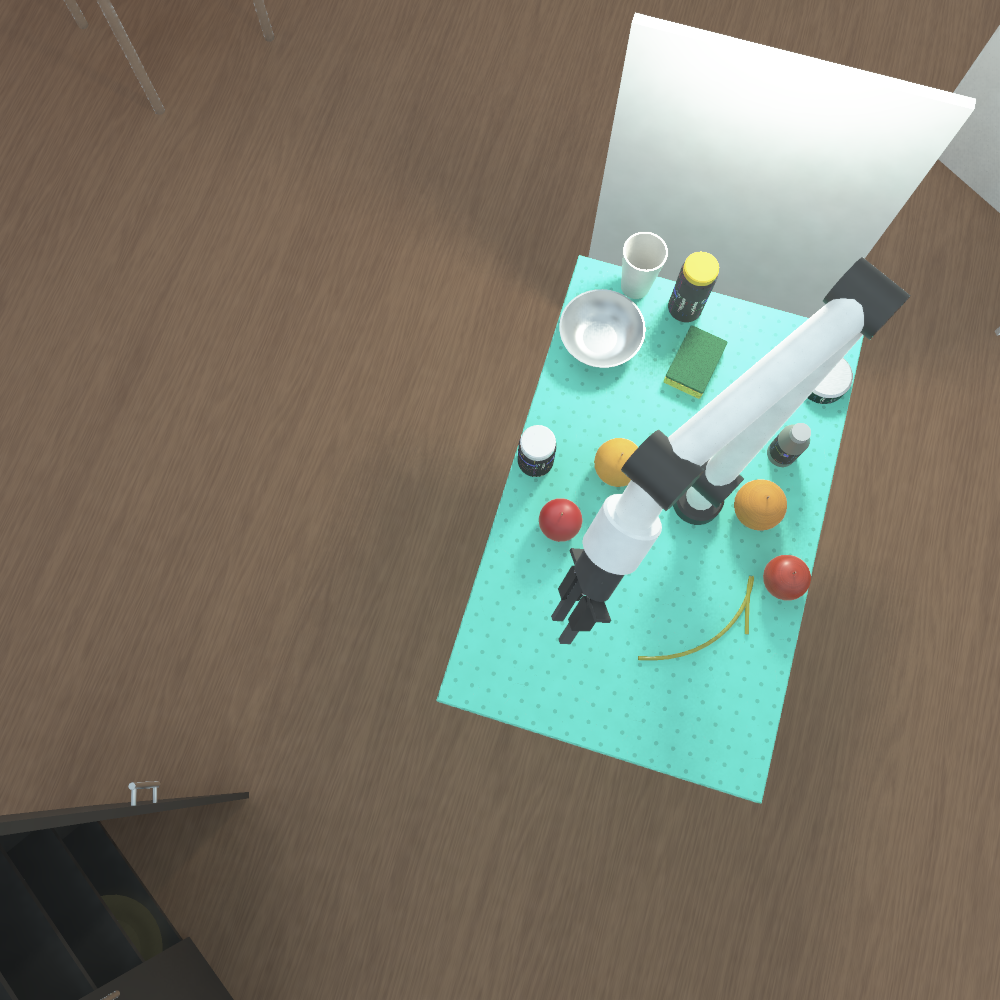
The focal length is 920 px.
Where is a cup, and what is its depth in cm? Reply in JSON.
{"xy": [642, 257], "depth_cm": 157.3}
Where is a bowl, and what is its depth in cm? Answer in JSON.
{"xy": [602, 328], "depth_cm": 158.7}
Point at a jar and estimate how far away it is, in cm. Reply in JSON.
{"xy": [693, 286], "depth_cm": 147.7}
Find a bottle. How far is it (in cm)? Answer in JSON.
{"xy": [789, 444], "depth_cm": 144.7}
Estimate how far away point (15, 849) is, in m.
1.810
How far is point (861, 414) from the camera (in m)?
2.322
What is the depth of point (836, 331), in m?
0.968
